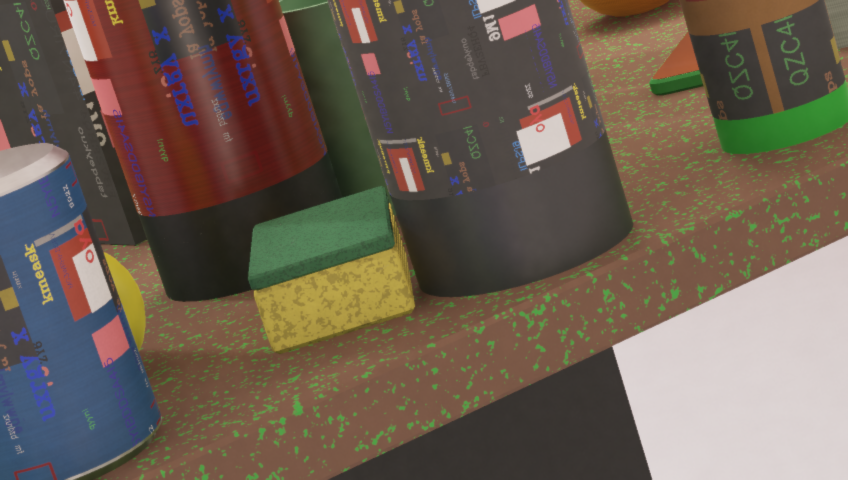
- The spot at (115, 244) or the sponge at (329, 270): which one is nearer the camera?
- In the depth comparison of the spot at (115, 244) and the sponge at (329, 270), the closer one is the sponge at (329, 270).
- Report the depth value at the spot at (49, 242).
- The spot at (49, 242) is at a depth of 31.3 in.
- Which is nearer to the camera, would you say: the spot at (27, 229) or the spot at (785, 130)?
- When the spot at (27, 229) and the spot at (785, 130) are compared by distance to the camera, the closer is the spot at (27, 229).
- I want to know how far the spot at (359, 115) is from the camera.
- From where the picture was taken, the spot at (359, 115) is about 41.0 in away.
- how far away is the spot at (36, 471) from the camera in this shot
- The camera is separated from the spot at (36, 471) by 31.7 in.
